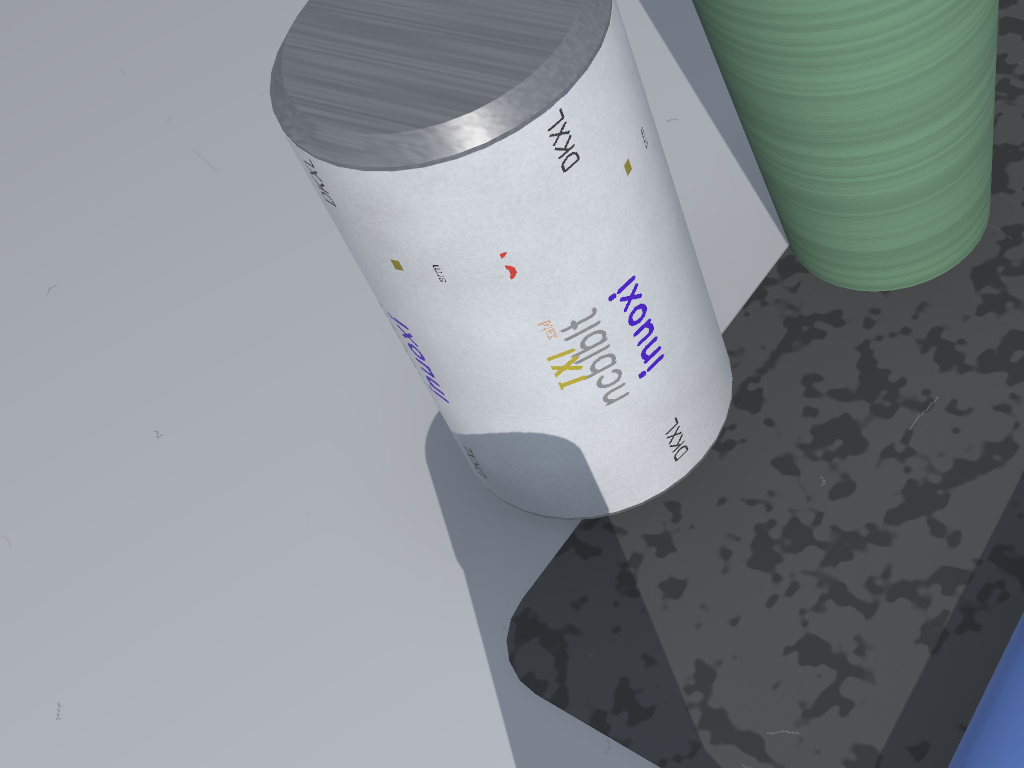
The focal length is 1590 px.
> Depth estimate for the can near column 516, row 236, please. Use centimetres. Just the number.
28.7
> Depth estimate for pixel column 987, row 333, please. Use centimetres. Just the number.
36.0
> Depth estimate for pixel column 248, row 258, please. Use centimetres. Just the number.
45.1
> Depth estimate for pixel column 853, row 230, please. Use centimetres. Just the number.
35.8
> Depth estimate for pixel column 434, row 218, please. Use centimetres. Just the number.
28.2
> Depth estimate for pixel column 38, row 278, please. Use centimetres. Just the number.
47.4
> Pick the nearer of pixel column 568, row 717 and pixel column 4, row 397.
pixel column 568, row 717
> Say how far the can near column 516, row 236 is from pixel column 248, row 258. Use centimetres. Just the number.
18.1
